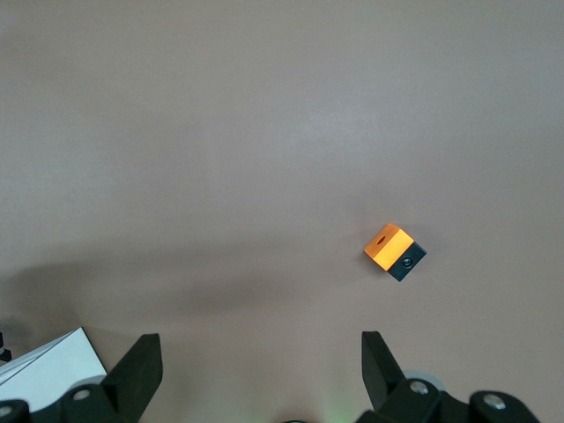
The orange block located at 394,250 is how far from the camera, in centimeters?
59 centimeters.
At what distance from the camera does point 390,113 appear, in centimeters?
63 centimeters.
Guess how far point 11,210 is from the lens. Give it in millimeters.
669 millimeters.
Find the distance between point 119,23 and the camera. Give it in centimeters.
62 centimeters.
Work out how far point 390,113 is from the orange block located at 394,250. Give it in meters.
0.26 meters.
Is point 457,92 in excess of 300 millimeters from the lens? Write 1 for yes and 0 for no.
1
